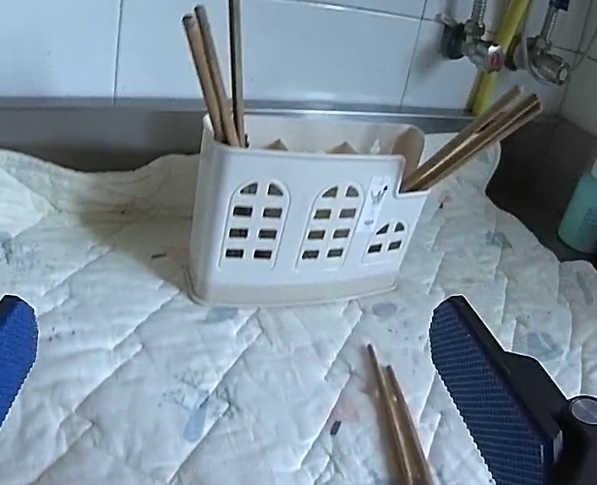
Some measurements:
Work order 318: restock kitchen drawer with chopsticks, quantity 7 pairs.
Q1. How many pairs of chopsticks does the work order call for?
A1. 7 pairs

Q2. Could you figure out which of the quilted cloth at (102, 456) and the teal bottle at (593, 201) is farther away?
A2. The teal bottle.

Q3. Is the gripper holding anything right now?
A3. No, nothing

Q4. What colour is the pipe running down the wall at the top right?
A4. Yellow

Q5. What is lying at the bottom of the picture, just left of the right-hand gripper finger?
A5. It's a pair of wooden chopsticks.

